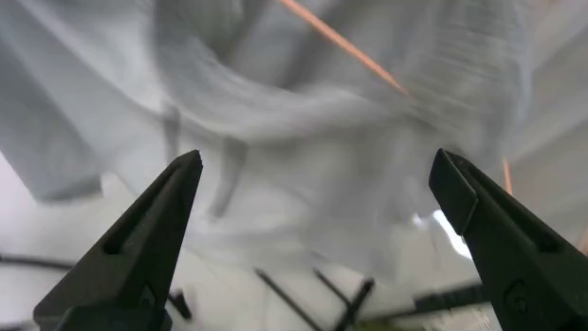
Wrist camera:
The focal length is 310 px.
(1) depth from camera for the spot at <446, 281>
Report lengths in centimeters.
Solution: Its depth is about 124 cm.
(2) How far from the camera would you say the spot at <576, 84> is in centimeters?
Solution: About 77 cm.
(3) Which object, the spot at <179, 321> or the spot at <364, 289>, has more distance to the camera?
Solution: Farther: the spot at <364, 289>
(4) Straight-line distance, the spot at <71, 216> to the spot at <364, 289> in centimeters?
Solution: It comes to 105 cm.
